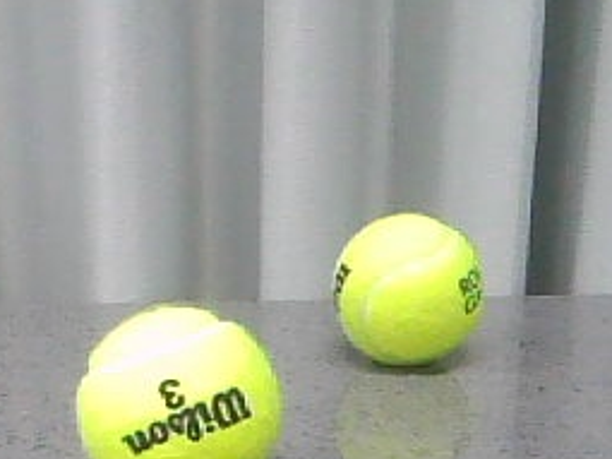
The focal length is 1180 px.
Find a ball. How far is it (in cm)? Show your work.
Location: (178, 402)
Edges: (86, 372), (274, 445)
Size in the image = √((274 − 86)² + (445 − 372)²) = 202 px
True size ≈ 6.4 cm
Depth = focal length × true size / size in the image = 1180 × 6.4 / 202 = 37.4 cm
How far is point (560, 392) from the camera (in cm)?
49.6
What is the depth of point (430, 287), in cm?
49.8
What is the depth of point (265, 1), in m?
0.610
